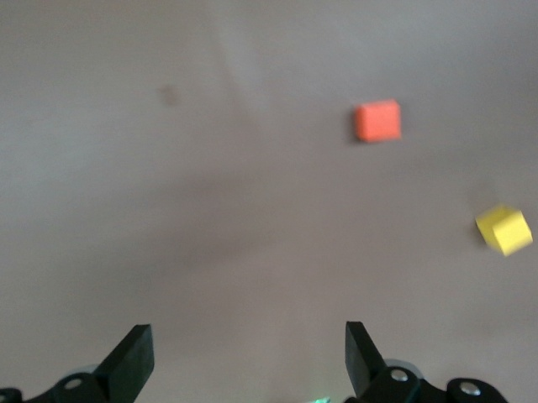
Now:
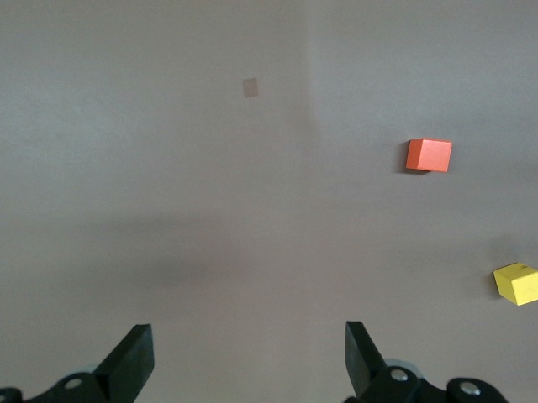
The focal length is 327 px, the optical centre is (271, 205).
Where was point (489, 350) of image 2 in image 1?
[487, 298]
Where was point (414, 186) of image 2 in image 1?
[371, 155]
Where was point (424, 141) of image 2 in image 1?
[368, 109]
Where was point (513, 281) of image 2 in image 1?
[495, 231]
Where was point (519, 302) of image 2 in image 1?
[505, 253]
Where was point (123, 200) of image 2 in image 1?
[81, 242]
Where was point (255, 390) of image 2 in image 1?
[263, 384]
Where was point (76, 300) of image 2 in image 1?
[70, 343]
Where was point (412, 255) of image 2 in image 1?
[386, 226]
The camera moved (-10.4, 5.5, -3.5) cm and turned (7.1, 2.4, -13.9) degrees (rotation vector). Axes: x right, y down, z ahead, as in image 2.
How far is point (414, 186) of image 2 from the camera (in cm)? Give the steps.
Match in image 1: (371, 155)
Lens distortion: small
With the camera's turn undone = (371, 155) rotated by (-7.1, -2.4, 13.9) degrees = (360, 219)
Shift in x = 360 - 414 = -54 px
Pixels from centre = 360 - 271 = 89 px
Depth = (focal length × move right - pixels from centre × move ahead) / shift = (327 × (-10.4) - 89 × (-3.5)) / (-54) = (-3400.8 - (-311.5)) / (-54) = -3089.3 / (-54) = 57.2 cm
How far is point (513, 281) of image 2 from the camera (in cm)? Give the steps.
Match in image 1: (495, 231)
Lens distortion: small
With the camera's turn undone = (495, 231) rotated by (-7.1, -2.4, 13.9) degrees = (464, 323)
Shift in x = 464 - 513 = -49 px
Pixels from centre = 464 - 271 = 193 px
Depth = (focal length × move right - pixels from centre × move ahead) / shift = (327 × (-10.4) - 193 × (-3.5)) / (-49) = (-3400.8 - (-675.5)) / (-49) = -2725.3 / (-49) = 55.6 cm
